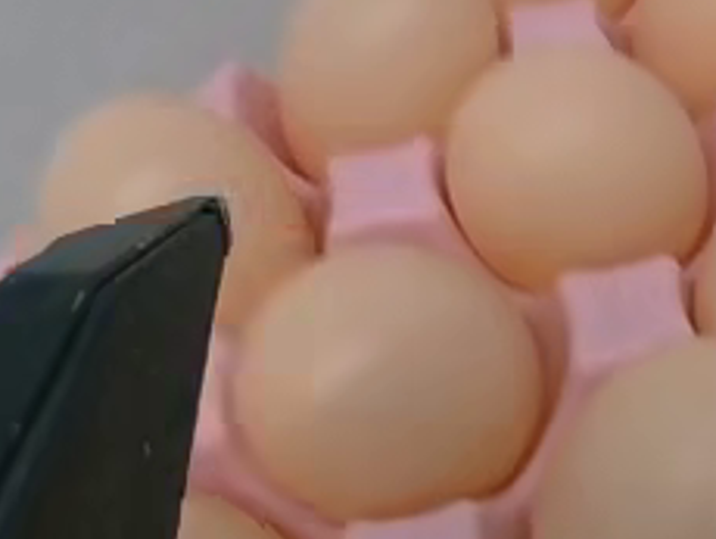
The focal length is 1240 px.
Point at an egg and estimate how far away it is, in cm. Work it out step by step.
Position in the image: (384, 391)
Edges: (235, 383), (543, 383)
Span in the image = 543 - 235 = 308 px
Actual span: about 3.9 cm
Distance from the camera = focal length * actual span / span in the image = 1240 * 3.9 / 308 = 15.7 cm
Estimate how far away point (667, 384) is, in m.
0.14
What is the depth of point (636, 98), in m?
0.18
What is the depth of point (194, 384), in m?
0.10
